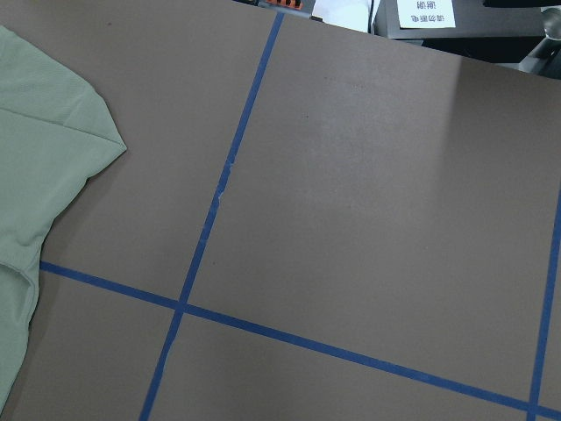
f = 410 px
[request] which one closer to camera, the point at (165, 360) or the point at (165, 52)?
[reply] The point at (165, 360).
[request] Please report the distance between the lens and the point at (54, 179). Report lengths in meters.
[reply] 0.486 metres.
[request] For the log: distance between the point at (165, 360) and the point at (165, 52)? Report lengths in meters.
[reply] 0.381 metres.
